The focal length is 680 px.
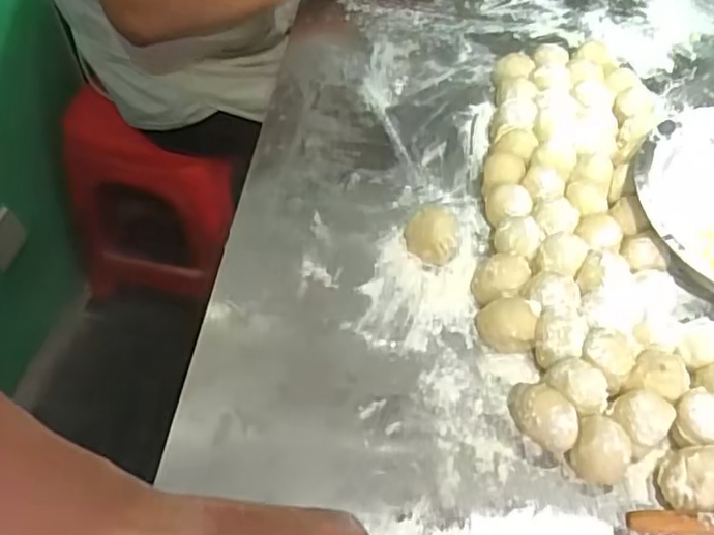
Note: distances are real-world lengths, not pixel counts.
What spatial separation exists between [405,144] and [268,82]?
0.413 meters

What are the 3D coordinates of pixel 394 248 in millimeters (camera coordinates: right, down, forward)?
(43, -21, 752)

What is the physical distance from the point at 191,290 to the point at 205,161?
367 millimetres

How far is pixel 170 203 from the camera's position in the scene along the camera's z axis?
1387 mm

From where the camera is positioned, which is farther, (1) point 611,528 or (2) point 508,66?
(2) point 508,66

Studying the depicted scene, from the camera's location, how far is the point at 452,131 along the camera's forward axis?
864 mm

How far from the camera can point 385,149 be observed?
839 mm

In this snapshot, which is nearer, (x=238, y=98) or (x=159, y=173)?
(x=238, y=98)

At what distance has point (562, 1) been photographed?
1.017 metres

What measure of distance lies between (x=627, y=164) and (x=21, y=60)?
3.375ft

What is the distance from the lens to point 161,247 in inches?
59.13

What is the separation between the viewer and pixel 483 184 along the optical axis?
0.775m

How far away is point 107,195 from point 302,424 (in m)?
0.964

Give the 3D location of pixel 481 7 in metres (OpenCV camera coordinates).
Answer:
(0.195, -0.408, 1.034)

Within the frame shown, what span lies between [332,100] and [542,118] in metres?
0.274

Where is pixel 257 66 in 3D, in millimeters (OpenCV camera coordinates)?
(-166, -341, 1165)

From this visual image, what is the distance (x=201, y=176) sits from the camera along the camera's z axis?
1.316 metres

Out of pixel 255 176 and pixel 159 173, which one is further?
pixel 159 173

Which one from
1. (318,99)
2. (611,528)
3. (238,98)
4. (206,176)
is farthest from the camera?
(206,176)

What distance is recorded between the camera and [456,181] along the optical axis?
812 mm

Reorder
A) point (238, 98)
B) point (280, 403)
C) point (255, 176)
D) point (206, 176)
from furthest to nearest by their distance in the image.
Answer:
point (206, 176), point (238, 98), point (255, 176), point (280, 403)

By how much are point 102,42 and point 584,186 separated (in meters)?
0.780

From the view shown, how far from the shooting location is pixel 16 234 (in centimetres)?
134.4
